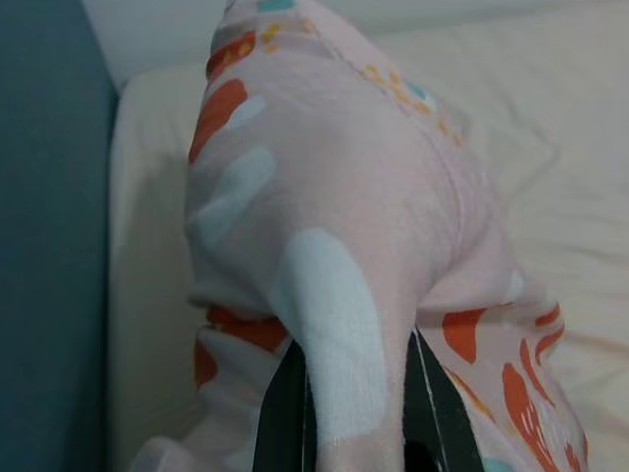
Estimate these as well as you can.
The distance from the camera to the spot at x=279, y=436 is sixty-eight millimetres.
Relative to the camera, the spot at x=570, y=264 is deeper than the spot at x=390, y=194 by four hundred twenty-four millimetres.
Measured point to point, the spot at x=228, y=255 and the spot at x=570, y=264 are five hundred sixteen millimetres apart.
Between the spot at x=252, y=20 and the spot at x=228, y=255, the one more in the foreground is the spot at x=228, y=255.
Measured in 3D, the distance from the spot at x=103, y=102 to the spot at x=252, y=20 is five hundred twenty-six millimetres.
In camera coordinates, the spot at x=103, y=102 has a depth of six hundred ninety-eight millimetres.
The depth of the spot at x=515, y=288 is one hundred eighty-two millimetres.
